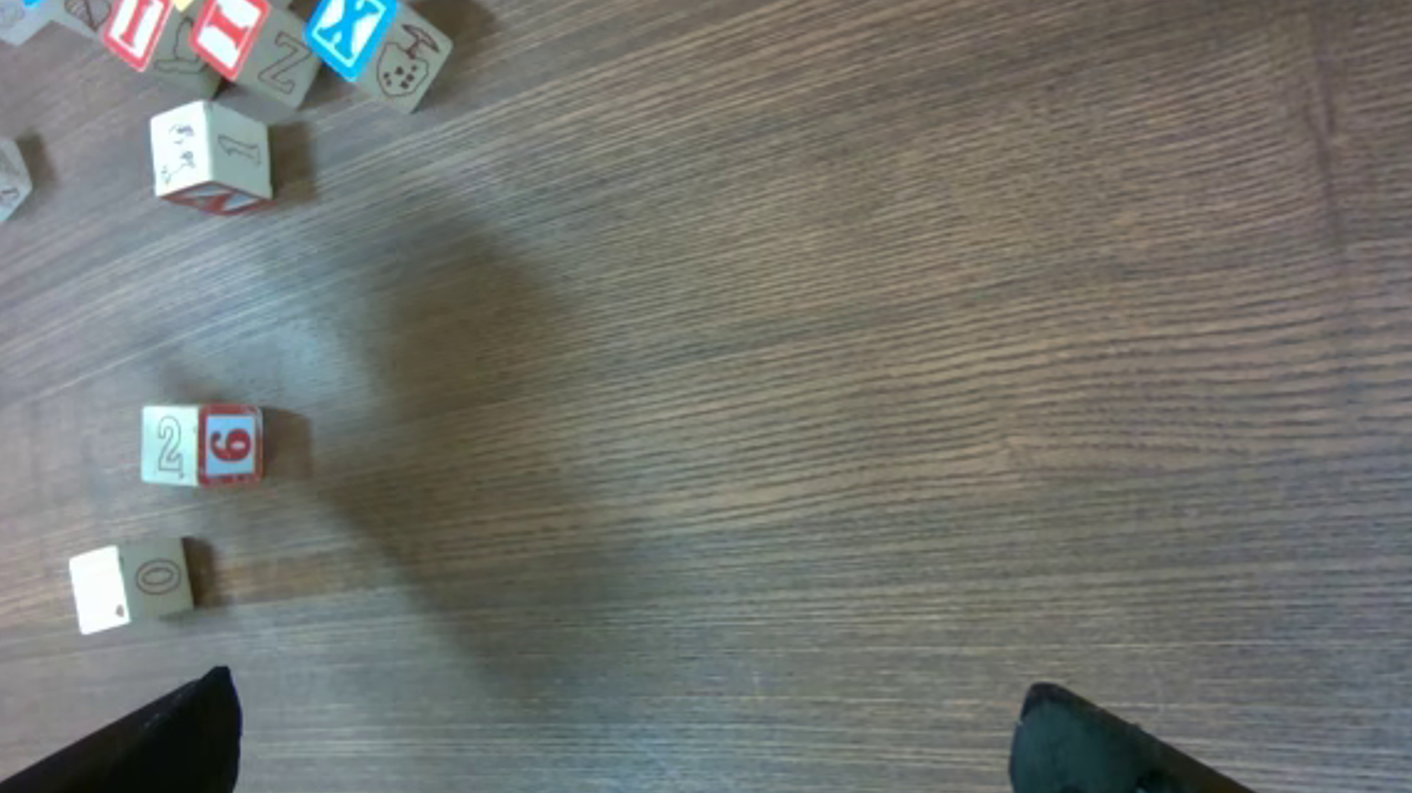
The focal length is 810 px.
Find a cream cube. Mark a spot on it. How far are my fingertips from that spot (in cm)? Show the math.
Where the fingertips would meet: at (624, 722), depth: about 9.5 cm
Cream cube: at (206, 140), depth: about 28.6 cm
Ahead = object depth - fingertip depth = 28.6 - 9.5 = 19.1 cm
Right of the fingertips: about -15.0 cm
Down from the fingertips: about -13.8 cm
Straight-line distance = sqrt(ahead^2 + right^2 + down^2) = sqrt(19.1^2 + (-15.0)^2 + (-13.8)^2) = 27.9 cm
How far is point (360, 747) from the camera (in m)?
0.295
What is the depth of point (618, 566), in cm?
25.5
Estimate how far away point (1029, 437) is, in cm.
20.9
